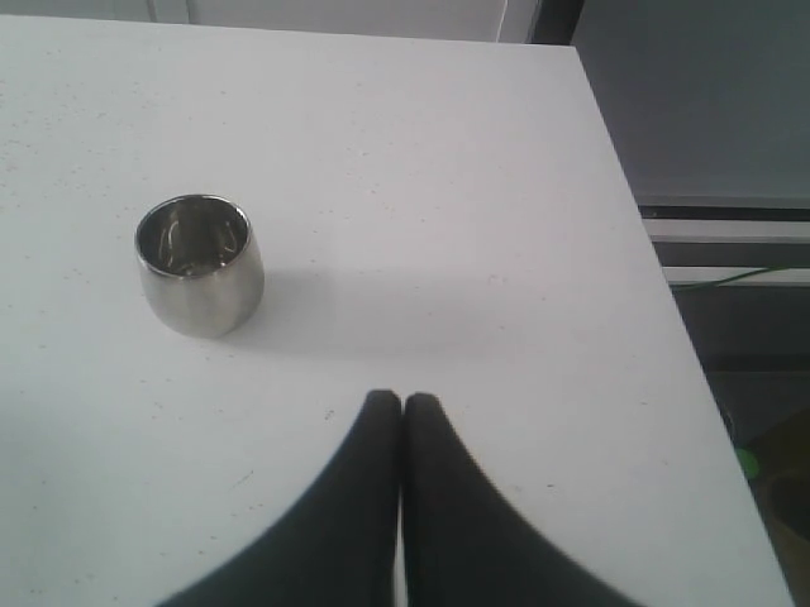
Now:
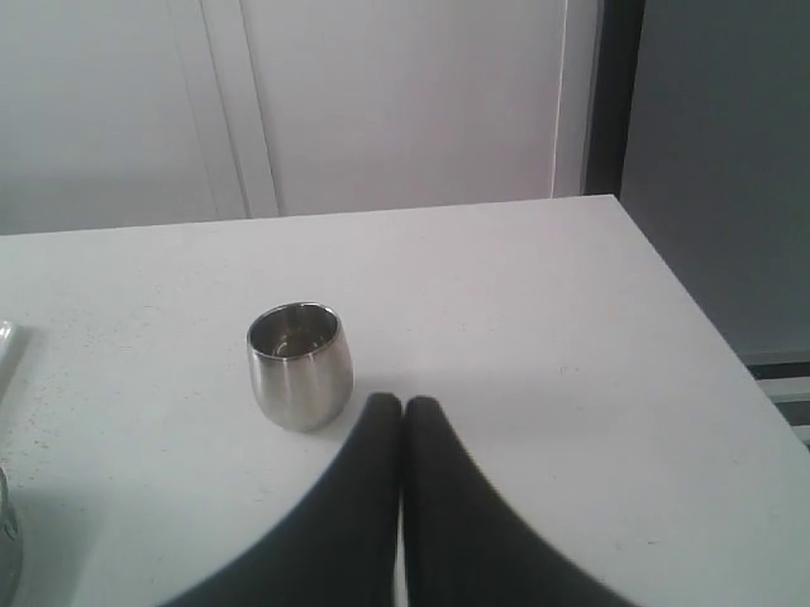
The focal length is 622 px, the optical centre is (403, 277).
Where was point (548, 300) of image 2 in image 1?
[486, 187]
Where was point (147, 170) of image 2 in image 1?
out of view
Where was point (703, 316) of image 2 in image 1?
[639, 225]
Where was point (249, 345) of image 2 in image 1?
[138, 254]
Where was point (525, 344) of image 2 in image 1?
[456, 243]
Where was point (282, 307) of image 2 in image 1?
[180, 199]
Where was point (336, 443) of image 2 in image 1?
[242, 352]
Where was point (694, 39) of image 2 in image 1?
out of view
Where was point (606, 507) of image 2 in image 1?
[514, 445]
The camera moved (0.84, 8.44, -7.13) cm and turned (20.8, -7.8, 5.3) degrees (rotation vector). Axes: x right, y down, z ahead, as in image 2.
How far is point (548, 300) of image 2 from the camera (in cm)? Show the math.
In image 1: (486, 187)
Lens distortion: small
With the camera's turn undone = (486, 187) rotated by (-20.8, 7.8, -5.3) degrees = (578, 405)
Disparity in y = 405 − 300 = 105 px
Pixels from centre = 405 − 277 = 128 px
Depth = (focal length × move down − pixels from centre × move ahead) / disparity = (622 × 8.44 − 128 × (-7.13)) / 105 = (5249.68 − (-912.64)) / 105 = 6162.32 / 105 = 58.7 cm
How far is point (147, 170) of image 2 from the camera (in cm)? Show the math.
In image 1: out of view, so can't triangulate
Depth by eye ≈ 118.3 cm
